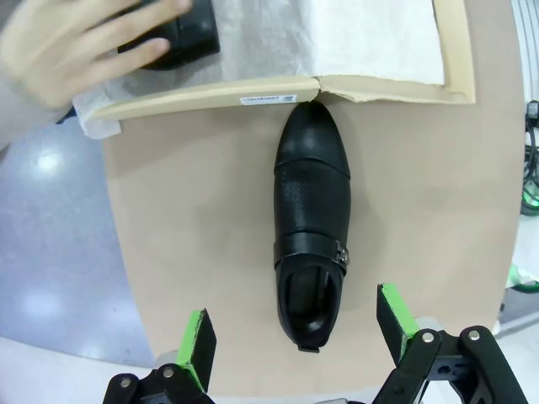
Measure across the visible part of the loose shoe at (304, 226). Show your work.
Physical size ~ 8.1 cm
Edges: (274, 226), (348, 226)
Size in the image = 348 - 274 = 74 px
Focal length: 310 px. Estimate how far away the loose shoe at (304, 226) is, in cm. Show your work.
Distance = focal length * physical size / size in the image = 310 * 8.1 / 74 = 33.9 cm
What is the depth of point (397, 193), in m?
0.368
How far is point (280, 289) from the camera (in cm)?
31.1
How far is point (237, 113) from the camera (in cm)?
34.5
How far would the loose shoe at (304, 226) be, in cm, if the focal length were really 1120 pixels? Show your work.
Distance = focal length * physical size / size in the image = 1120 * 8.1 / 74 = 122.6 cm
